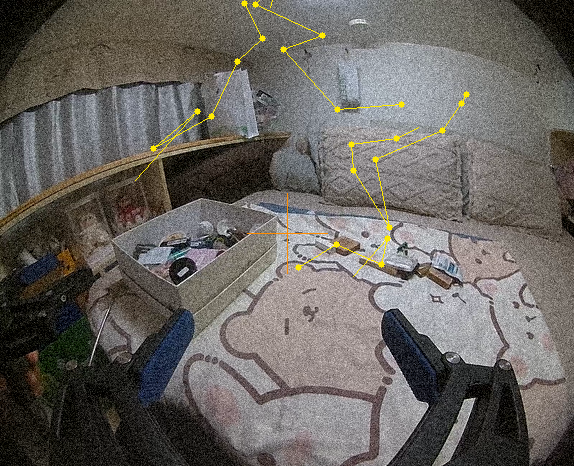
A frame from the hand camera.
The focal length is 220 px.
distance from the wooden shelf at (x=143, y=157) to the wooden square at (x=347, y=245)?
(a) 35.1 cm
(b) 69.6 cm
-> (b) 69.6 cm
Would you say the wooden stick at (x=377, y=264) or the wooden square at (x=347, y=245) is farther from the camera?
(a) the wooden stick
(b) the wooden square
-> (b) the wooden square
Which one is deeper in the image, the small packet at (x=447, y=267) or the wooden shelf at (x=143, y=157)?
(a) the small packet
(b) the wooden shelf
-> (b) the wooden shelf
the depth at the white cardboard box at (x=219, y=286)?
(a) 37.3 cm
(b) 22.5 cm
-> (a) 37.3 cm
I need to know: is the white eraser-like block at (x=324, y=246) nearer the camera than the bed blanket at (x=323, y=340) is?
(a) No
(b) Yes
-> (a) No
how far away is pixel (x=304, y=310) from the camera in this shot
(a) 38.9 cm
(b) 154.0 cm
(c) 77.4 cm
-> (a) 38.9 cm
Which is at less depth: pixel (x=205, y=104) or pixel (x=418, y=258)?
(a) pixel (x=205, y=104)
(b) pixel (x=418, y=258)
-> (b) pixel (x=418, y=258)
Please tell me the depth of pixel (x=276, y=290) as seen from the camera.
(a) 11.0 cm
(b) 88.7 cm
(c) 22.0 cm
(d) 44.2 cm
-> (d) 44.2 cm
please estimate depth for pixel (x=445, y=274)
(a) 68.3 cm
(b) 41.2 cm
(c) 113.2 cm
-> (b) 41.2 cm
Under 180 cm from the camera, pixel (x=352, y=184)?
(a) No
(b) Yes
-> (b) Yes
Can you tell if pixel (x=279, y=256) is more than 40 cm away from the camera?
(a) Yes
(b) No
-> (a) Yes
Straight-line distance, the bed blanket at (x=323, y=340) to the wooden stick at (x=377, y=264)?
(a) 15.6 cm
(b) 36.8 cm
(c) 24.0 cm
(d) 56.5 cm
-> (c) 24.0 cm
